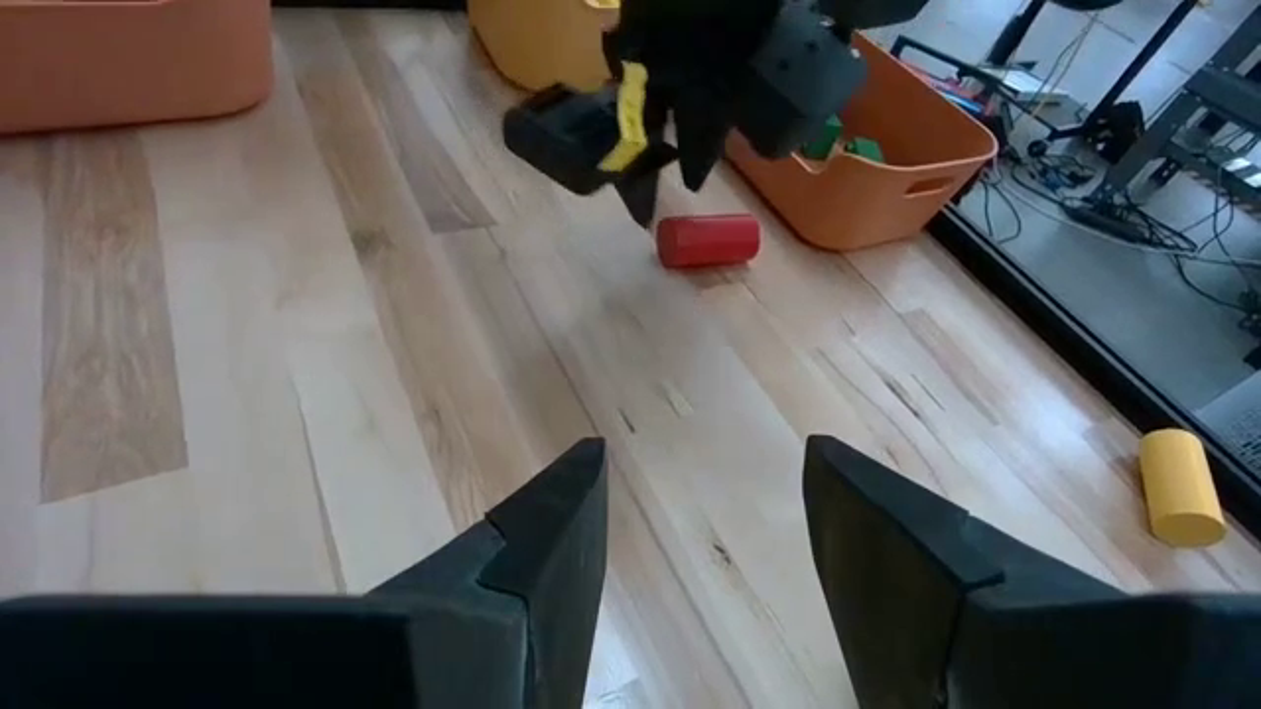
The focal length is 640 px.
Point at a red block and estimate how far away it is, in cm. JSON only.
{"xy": [698, 239], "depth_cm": 38.2}
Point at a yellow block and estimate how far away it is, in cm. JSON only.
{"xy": [1185, 511], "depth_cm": 32.6}
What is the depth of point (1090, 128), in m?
2.937
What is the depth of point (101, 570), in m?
0.222
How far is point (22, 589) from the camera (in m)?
0.213
